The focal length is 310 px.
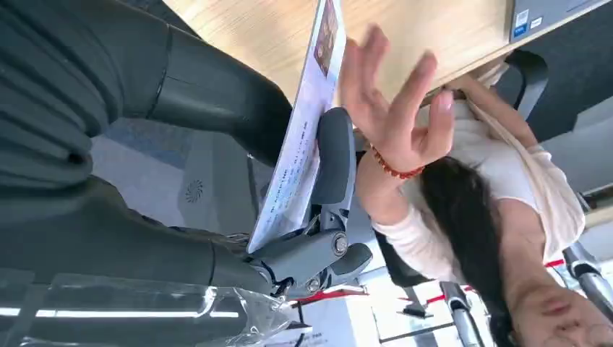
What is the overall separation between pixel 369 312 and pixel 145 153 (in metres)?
4.76

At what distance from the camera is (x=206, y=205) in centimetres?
108.5

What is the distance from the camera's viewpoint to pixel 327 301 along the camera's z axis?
190.85 inches

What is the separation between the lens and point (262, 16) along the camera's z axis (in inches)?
15.32

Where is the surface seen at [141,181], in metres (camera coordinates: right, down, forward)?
(-0.971, 0.036, 1.819)

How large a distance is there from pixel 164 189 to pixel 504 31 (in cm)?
190.9

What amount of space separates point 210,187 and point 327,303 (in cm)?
425.4

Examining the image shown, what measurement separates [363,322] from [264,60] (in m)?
5.22

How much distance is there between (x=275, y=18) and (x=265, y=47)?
44mm

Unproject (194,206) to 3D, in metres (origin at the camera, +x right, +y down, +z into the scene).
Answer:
(-0.402, 0.110, 1.114)

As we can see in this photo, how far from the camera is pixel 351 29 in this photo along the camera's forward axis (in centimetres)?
43.2

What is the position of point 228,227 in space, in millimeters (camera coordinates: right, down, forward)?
(-272, 177, 1071)

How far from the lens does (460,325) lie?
5.256 feet

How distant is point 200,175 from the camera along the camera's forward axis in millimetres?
1142

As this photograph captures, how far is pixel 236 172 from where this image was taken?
1237mm

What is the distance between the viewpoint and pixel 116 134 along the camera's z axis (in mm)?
1470

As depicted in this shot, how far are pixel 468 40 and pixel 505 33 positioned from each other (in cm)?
6.2

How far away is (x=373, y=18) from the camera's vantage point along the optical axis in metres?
0.43
